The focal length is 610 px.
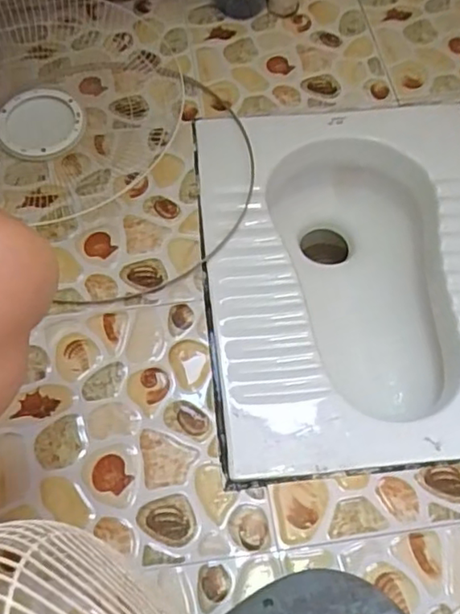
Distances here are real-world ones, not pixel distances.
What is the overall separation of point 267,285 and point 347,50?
438 millimetres

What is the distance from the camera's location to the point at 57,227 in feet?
2.661

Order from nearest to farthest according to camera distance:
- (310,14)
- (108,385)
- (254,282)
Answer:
(108,385) < (254,282) < (310,14)

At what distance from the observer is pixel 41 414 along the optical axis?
693mm

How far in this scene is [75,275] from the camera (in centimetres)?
77.6

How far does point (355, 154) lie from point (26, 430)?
1.936 feet

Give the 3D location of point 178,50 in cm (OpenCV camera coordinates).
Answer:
(-8.2, -40.6, 95.0)

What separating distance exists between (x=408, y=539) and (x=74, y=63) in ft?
2.661

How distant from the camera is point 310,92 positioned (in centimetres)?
91.0

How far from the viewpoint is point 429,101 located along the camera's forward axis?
2.998 feet

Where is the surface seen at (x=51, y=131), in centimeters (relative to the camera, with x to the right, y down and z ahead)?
(-25.8, -25.4, 86.8)

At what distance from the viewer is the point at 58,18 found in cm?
100.7

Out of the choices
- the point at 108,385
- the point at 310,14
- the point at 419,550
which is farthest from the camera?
the point at 310,14

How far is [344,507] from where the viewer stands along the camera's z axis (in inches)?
25.64

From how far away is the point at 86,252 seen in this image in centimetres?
79.3

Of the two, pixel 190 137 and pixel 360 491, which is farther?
pixel 190 137

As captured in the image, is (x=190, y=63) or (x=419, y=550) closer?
(x=419, y=550)

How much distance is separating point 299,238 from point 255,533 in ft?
1.668

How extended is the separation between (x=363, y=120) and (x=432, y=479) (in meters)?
0.511

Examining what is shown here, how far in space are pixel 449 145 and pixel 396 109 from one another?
100 mm

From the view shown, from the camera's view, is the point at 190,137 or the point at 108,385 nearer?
the point at 108,385

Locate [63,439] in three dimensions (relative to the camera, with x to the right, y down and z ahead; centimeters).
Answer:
(-18.5, 14.8, 68.2)

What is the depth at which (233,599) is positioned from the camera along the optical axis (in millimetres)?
612
